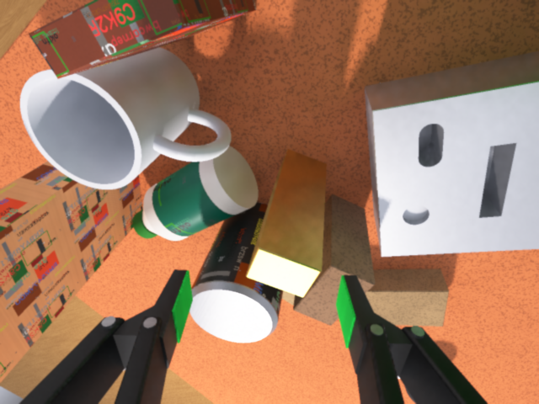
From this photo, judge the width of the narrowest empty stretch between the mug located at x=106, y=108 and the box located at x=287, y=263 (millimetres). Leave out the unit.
43

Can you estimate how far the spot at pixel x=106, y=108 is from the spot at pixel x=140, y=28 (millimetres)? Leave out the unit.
150

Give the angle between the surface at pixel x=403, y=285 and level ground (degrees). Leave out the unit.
90

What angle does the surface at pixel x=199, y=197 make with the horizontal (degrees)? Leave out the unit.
16

